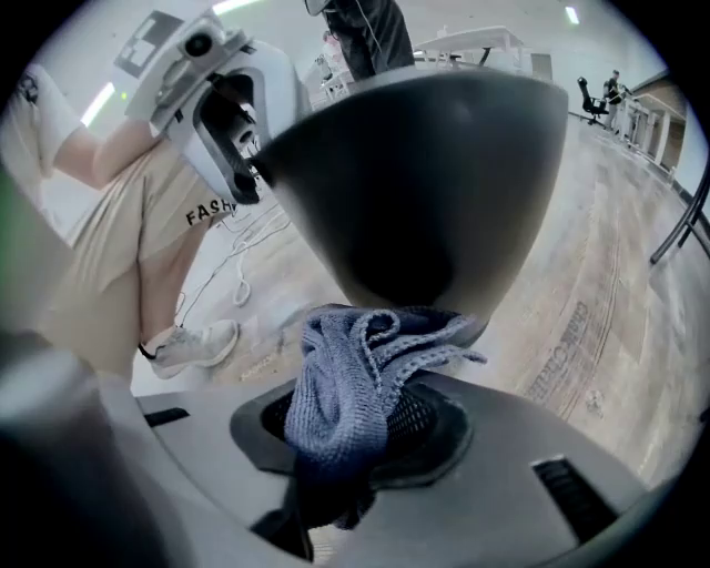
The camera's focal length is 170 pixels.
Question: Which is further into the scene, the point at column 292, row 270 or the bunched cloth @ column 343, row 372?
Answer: the point at column 292, row 270

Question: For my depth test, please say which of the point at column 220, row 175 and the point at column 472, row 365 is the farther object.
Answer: the point at column 472, row 365

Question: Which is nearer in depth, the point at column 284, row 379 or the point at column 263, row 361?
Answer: the point at column 284, row 379

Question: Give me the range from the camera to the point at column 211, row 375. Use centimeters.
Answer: approx. 32.6 cm

